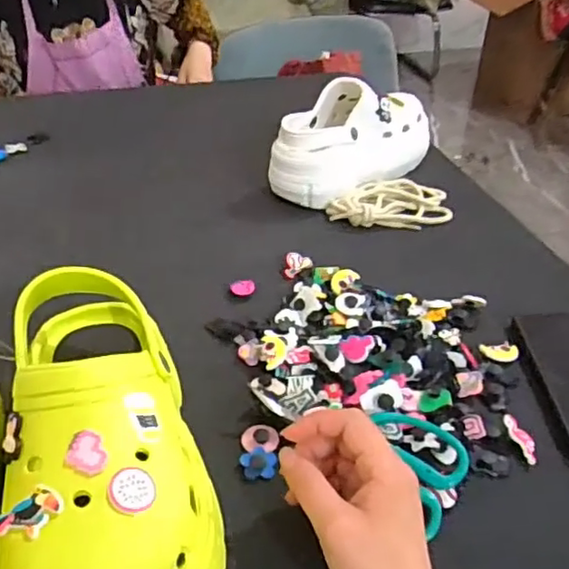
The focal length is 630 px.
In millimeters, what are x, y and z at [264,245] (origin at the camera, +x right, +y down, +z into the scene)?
(-22, -42, 676)

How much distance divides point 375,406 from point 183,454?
158 millimetres

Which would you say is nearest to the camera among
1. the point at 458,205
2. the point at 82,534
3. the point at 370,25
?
the point at 82,534

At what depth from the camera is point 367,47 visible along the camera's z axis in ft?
4.963

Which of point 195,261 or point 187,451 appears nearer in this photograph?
point 187,451

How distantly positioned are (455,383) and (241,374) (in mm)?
167

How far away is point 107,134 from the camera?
0.939 metres

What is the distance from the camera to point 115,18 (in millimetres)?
1238

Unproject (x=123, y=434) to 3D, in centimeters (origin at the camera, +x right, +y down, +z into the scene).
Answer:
(-8.6, 8.0, 32.8)

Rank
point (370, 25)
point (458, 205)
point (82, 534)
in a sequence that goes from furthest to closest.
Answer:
point (370, 25) → point (458, 205) → point (82, 534)

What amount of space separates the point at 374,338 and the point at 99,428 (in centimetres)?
25.3

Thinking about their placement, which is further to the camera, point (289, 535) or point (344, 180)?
point (344, 180)

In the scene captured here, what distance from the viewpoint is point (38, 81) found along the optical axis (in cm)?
121.3

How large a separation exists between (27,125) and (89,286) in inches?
25.54

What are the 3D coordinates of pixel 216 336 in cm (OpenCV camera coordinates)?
(-6.0, 4.6, 54.5)

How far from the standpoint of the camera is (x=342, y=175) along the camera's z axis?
0.734 m

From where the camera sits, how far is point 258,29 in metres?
1.656

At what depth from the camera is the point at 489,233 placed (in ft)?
2.218

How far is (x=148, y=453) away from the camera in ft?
1.090

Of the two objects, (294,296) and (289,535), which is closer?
(289,535)

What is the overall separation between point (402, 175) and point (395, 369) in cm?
38.0

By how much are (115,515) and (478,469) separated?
251 millimetres

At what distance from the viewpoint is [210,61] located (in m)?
1.352
